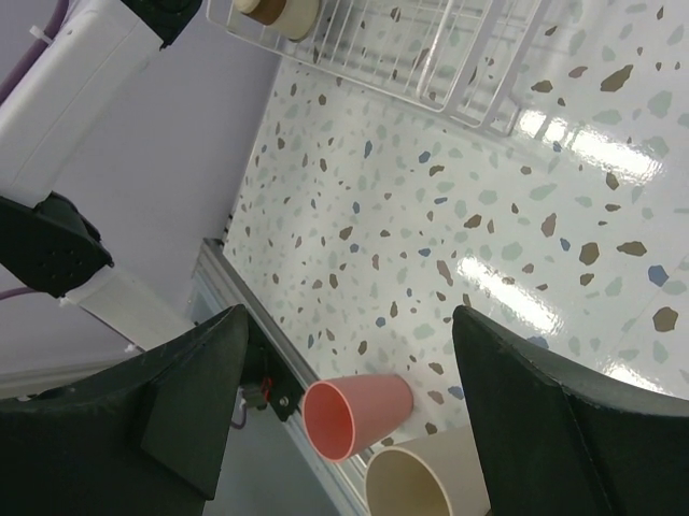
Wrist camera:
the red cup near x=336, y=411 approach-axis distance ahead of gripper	8.9 centimeters
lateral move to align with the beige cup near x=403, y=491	right 4.4 centimeters
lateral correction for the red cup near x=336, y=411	left
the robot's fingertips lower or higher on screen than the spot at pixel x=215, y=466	higher
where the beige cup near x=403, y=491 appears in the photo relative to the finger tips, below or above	below
